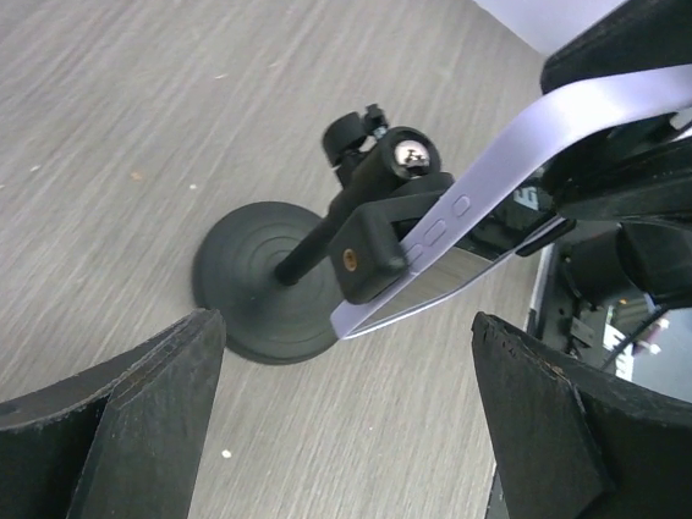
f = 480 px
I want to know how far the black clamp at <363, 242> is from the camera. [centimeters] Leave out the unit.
14.5
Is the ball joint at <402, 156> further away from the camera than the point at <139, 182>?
no
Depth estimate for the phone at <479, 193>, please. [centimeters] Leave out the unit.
11.7
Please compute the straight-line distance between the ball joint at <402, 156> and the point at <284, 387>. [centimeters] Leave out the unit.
19.1
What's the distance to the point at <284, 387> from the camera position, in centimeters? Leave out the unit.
31.0
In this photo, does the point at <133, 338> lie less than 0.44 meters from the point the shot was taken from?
yes
